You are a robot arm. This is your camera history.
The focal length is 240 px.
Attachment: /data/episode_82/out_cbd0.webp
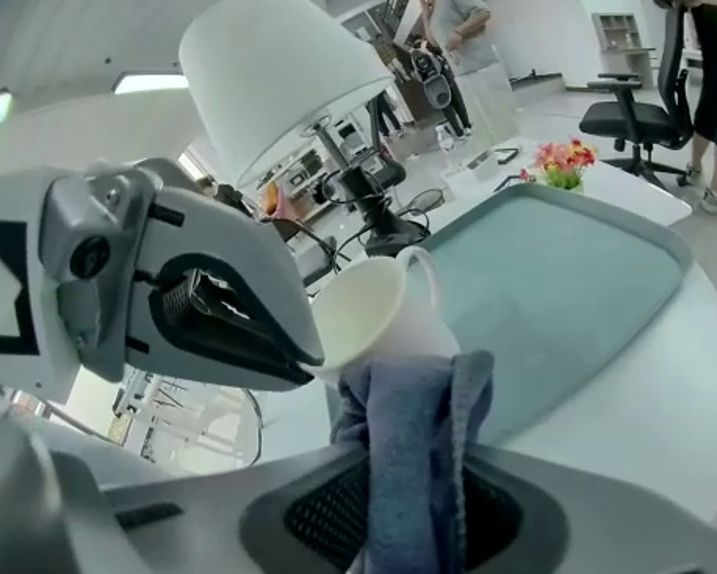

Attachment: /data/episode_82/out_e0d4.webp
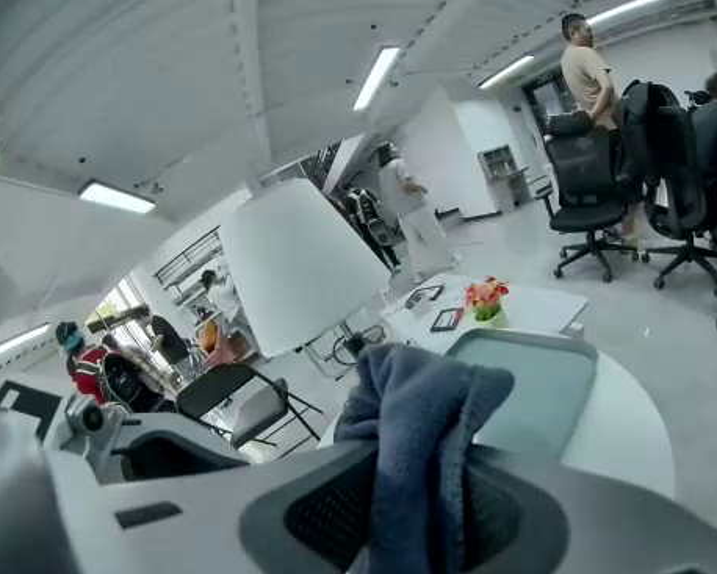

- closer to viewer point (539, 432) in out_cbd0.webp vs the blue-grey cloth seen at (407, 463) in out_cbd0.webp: blue-grey cloth seen at (407, 463) in out_cbd0.webp
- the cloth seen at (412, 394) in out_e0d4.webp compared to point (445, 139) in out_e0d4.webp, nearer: cloth seen at (412, 394) in out_e0d4.webp
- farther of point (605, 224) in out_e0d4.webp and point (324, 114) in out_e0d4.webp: point (324, 114) in out_e0d4.webp
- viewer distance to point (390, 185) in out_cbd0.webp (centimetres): 165
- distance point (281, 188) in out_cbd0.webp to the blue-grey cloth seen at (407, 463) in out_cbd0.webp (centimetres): 388
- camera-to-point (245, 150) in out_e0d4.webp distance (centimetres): 305
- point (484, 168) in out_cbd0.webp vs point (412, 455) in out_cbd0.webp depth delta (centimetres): 74
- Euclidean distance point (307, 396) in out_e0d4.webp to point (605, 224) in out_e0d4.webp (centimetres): 252
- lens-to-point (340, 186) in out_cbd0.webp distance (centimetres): 30
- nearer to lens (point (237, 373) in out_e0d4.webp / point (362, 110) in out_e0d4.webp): point (237, 373) in out_e0d4.webp
